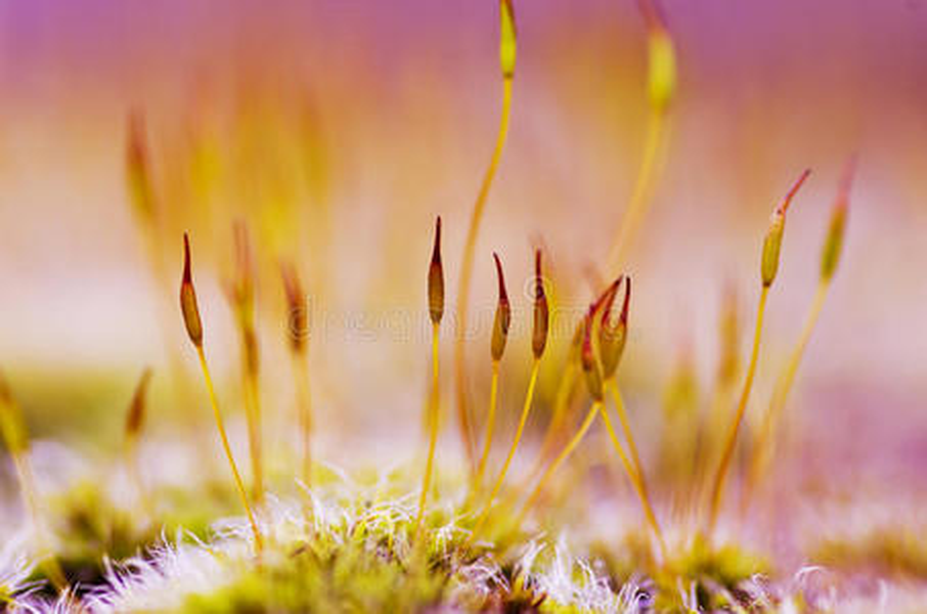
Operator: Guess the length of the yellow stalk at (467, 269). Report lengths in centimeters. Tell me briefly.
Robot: I make the yellow stalk at (467, 269) about 1.3 cm.
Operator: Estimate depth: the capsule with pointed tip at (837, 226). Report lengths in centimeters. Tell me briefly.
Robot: Depth: 4.1 cm.
